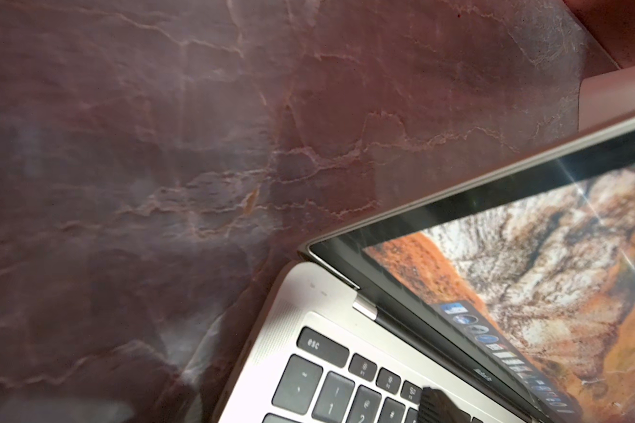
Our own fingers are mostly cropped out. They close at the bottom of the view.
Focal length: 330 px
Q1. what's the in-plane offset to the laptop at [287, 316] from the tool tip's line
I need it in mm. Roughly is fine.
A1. left: 8 mm and up: 12 mm

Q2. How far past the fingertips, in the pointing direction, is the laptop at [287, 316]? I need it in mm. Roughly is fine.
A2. 22 mm

